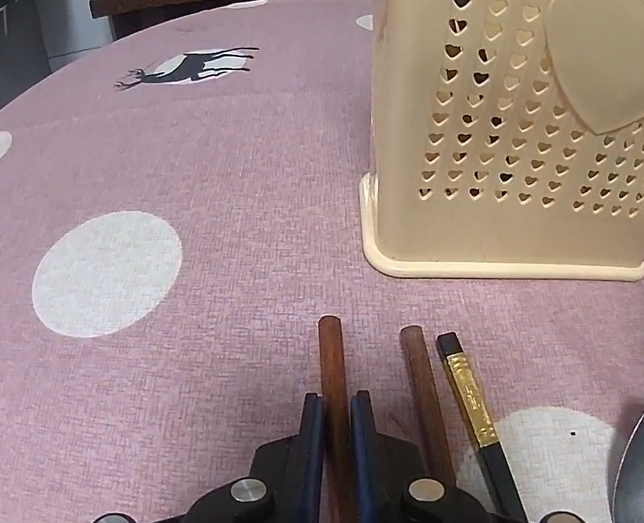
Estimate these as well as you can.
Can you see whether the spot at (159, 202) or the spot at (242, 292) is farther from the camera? The spot at (159, 202)
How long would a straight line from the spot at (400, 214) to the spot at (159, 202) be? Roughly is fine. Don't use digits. One hundred fourteen millimetres
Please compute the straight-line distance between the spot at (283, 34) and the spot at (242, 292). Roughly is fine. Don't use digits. Two hundred eighty-three millimetres
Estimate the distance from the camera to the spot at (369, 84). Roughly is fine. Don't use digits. Two hundred seventy-seven millimetres
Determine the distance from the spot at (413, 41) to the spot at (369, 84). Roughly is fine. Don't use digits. One hundred eighty-nine millimetres
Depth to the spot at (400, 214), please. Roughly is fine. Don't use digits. One hundred forty-six millimetres
